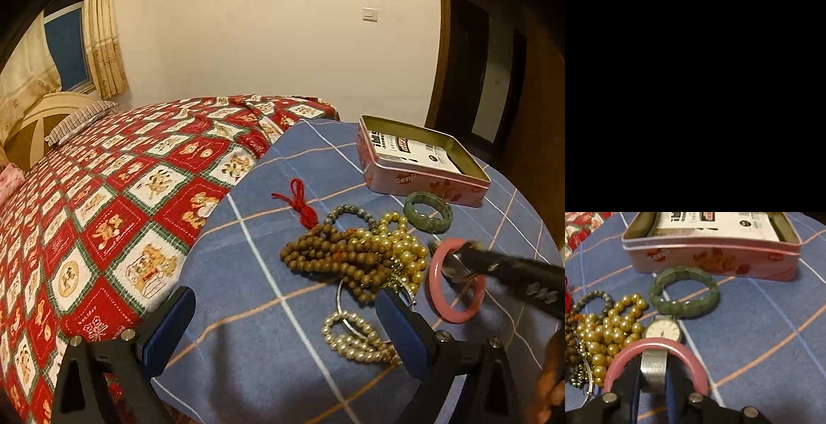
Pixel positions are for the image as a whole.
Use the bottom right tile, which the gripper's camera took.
[request] Measure how much further back the open pink tin located at (x=714, y=240) is relative to pixel (x=573, y=346). [inches]
[reply] 1.4 inches.
[request] Measure how much further back pixel (x=763, y=229) is relative to the blue checked cloth located at (x=788, y=323). [inches]
[reply] 3.4 inches.
[request] Measure how much further back pixel (x=686, y=230) is relative to pixel (x=742, y=405). [inches]
[reply] 5.1 inches.
[request] Measure how much further back pixel (x=722, y=365) is relative to pixel (x=666, y=358). [inches]
[reply] 1.1 inches.
[request] Measure how much further back the silver watch located at (x=664, y=330) is relative to pixel (x=614, y=411). [inches]
[reply] 3.2 inches.
